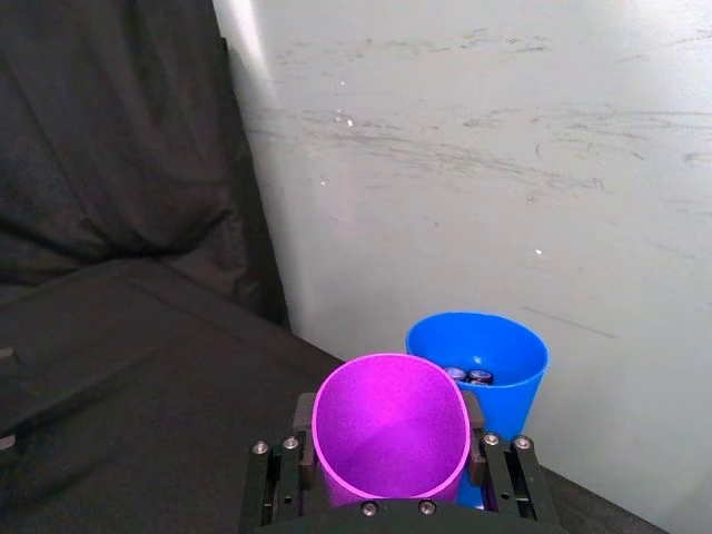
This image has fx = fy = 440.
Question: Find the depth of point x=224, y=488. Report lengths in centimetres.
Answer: Approximately 34.7 centimetres.

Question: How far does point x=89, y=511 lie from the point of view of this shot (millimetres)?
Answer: Approximately 340 millimetres.

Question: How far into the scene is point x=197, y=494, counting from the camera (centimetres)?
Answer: About 34.5 centimetres from the camera.

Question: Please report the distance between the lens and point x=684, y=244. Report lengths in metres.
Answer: Roughly 0.438 metres.

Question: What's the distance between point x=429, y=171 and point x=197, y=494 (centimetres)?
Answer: It comes to 48.0 centimetres.

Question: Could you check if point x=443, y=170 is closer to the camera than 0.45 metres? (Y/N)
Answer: N

